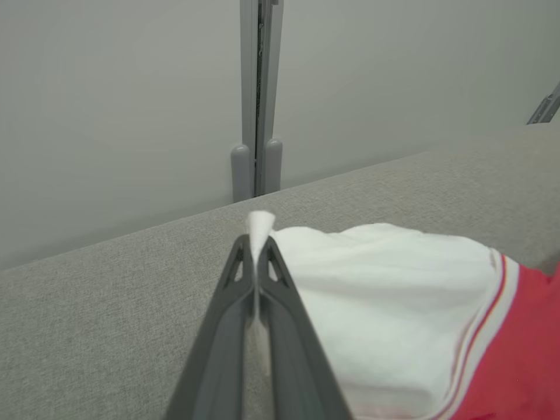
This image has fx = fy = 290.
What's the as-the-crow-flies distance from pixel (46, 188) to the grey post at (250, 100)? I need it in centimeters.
approximately 37.6 cm

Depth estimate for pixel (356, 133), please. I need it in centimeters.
approximately 69.1 cm

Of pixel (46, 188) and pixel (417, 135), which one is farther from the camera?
pixel (417, 135)

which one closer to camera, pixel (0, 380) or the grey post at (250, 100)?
pixel (0, 380)

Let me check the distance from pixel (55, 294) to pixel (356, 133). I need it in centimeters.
approximately 65.2 cm

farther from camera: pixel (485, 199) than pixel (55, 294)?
yes

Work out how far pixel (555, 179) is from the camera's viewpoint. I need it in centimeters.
approximately 34.4 cm

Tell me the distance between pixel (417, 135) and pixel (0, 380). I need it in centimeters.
approximately 89.5 cm

